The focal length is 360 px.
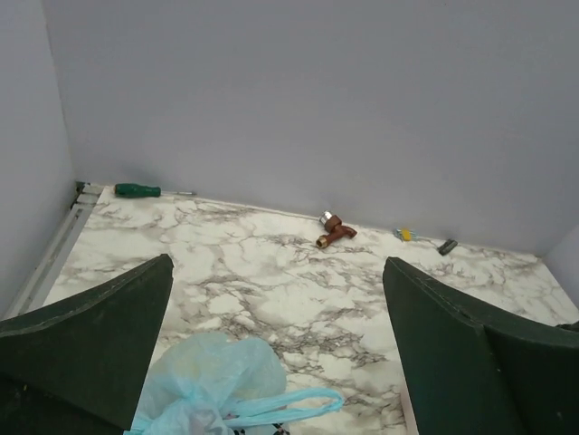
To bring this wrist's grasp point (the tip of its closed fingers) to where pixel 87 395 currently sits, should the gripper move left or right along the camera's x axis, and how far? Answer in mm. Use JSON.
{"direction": "left", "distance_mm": 46}

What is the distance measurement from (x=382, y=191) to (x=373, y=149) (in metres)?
0.12

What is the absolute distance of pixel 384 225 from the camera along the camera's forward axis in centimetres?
86.6

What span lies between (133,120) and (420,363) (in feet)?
2.20

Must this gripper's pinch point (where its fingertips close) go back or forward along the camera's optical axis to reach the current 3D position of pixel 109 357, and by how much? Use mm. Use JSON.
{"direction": "back", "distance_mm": 50}

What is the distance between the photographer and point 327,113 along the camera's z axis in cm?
65.9

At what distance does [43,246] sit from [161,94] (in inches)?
13.03

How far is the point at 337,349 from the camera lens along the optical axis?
593mm

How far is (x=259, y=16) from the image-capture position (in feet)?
1.78

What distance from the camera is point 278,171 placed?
742mm

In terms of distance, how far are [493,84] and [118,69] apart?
2.151ft

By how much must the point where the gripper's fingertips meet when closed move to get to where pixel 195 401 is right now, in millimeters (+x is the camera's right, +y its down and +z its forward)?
(-84, 151, 182)

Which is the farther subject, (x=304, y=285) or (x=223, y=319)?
(x=304, y=285)

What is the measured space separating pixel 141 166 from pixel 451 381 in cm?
73.1

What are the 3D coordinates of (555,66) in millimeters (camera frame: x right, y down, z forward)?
(467, -274, 620)

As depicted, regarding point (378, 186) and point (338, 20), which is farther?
point (378, 186)

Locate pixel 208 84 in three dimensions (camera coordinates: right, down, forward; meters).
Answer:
(-0.144, -0.236, 0.610)

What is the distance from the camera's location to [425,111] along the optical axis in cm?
66.5

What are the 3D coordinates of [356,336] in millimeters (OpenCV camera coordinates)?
(114, 201, 621)

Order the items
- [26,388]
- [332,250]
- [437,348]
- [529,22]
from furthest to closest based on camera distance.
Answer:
[332,250], [529,22], [437,348], [26,388]

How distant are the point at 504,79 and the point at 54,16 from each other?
0.75m

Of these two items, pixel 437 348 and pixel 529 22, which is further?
pixel 529 22

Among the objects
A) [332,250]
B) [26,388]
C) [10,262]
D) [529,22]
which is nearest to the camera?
[26,388]

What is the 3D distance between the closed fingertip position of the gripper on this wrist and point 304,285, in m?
0.53

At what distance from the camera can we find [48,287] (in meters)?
0.54

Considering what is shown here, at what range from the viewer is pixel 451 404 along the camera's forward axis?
0.290 ft

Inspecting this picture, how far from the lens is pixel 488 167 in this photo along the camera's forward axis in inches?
30.03
